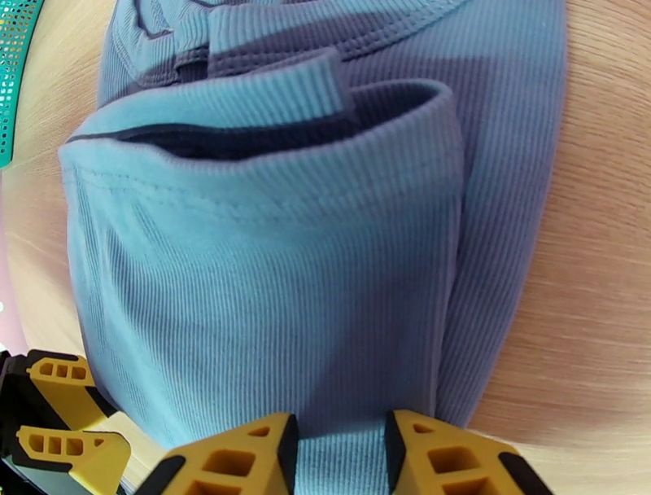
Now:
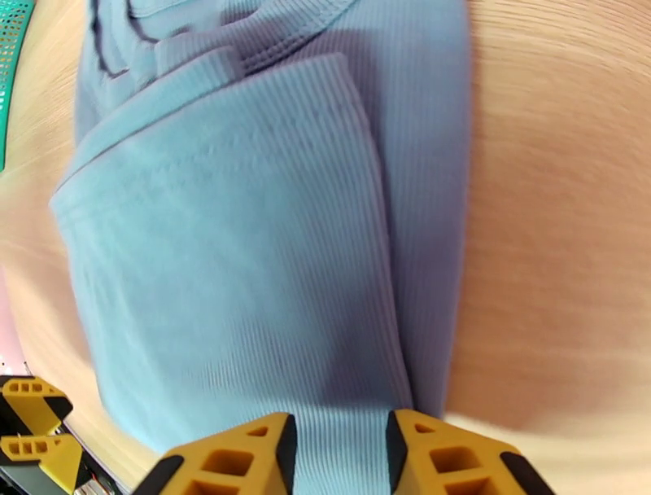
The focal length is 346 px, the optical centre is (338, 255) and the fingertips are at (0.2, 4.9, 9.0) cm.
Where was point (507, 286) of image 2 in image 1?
[541, 318]
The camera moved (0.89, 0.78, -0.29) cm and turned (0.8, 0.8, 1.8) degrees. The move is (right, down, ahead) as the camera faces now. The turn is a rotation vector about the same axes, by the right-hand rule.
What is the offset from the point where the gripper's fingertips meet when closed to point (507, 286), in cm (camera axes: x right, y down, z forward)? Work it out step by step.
In image 1: (541, 318)
Lens distortion: too large to triangulate
Depth by eye ≈ 8.1 cm
Right of the camera ≈ 4.4 cm
Down from the camera ≈ 0.8 cm
Offset = (right, down, depth) − fingertips = (4.4, 0.8, 8.1) − (0.2, 4.9, 9.0) = (4.2, -4.1, -0.9) cm
Between the fingers? no
